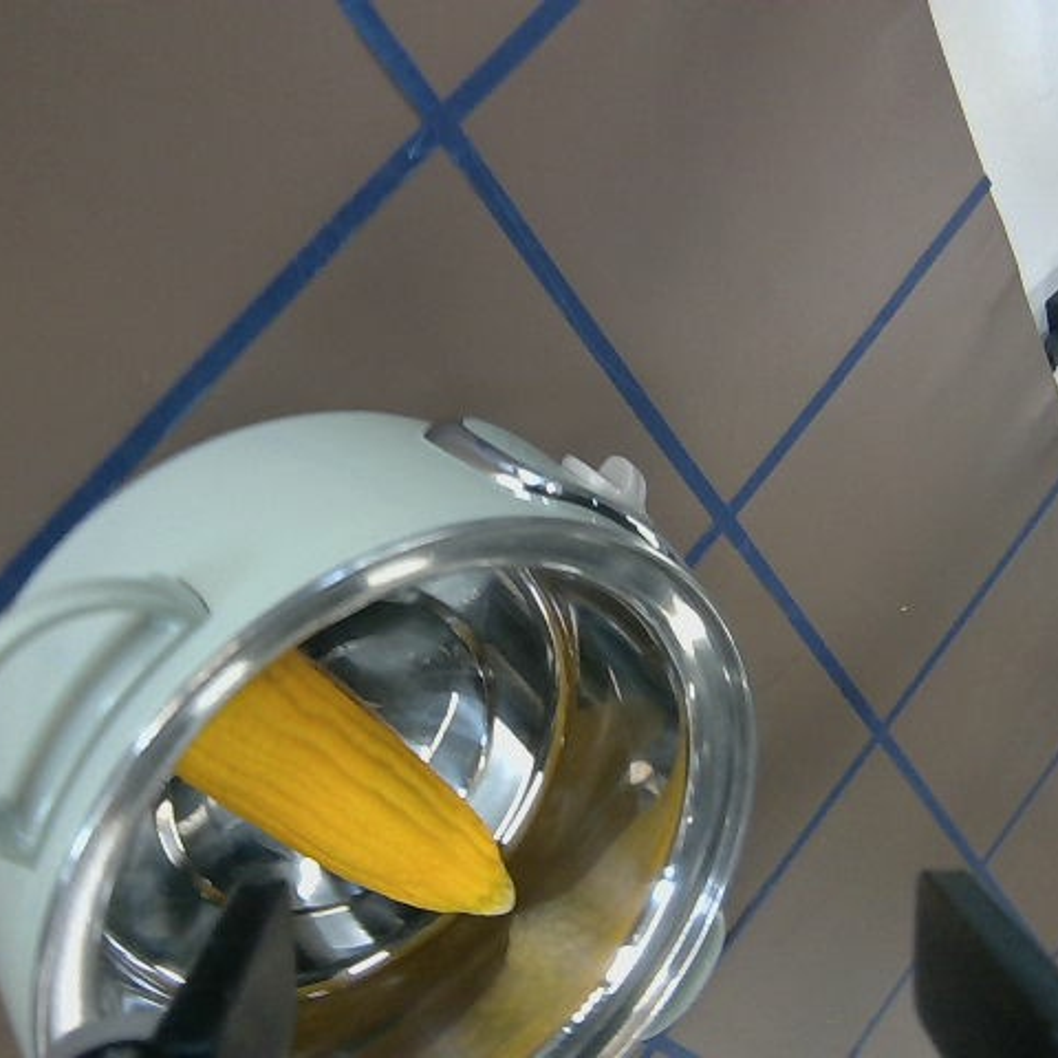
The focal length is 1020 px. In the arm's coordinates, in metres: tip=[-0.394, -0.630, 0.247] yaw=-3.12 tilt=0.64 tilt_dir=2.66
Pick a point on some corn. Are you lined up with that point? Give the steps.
Corn: pixel (296, 759)
Going straight down, the gripper lands at: (323, 631)
Offset right in the picture ≈ 0.005 m (measured parallel to the ground, though from here the point appears left of the landing spot)
Offset up in the picture ≈ -0.064 m
Picture right, in the arm's axes = (cos(yaw), sin(yaw)) = (cos(-3.12), sin(-3.12)) = (-1.000, -0.022)
Picture up, in the arm's axes = (-sin(yaw), cos(yaw)) = (0.022, -1.000)
Move = offset right × picture right + offset up × picture up = 0.005 × (-1.000, -0.022) + (-0.064) × (0.022, -1.000) = (-0.006, 0.064) m
Goal = tip + move = (-0.394, -0.630) + (-0.006, 0.064) = (-0.400, -0.566) m
Distance to move = √((-0.006)² + 0.064²) = 0.064 m
Lined up (within 0.02 m)? 0.064 ≥ 0.02, so no
